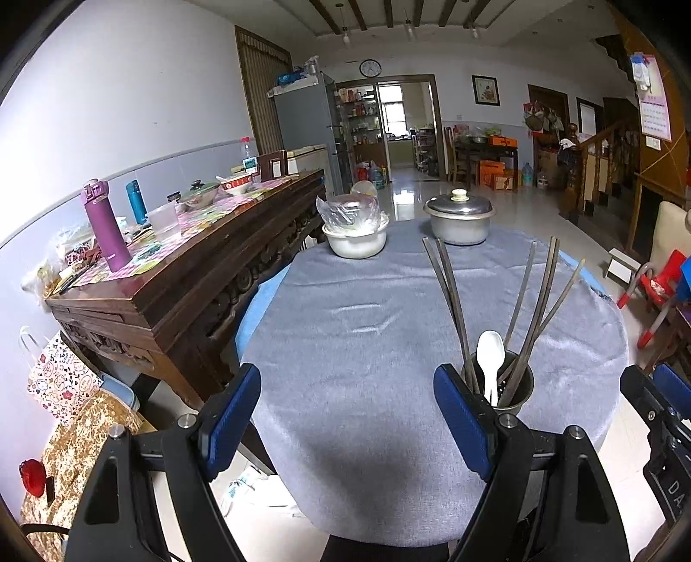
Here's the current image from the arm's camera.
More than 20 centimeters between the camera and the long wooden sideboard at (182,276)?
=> Yes
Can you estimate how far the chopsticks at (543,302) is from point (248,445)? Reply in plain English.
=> Between point (248,445) and the chopsticks at (543,302), the distance is 68.5 centimeters.
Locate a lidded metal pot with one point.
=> (459,218)
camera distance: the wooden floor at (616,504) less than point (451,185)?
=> This image doesn't seem to have a wooden floor in it.
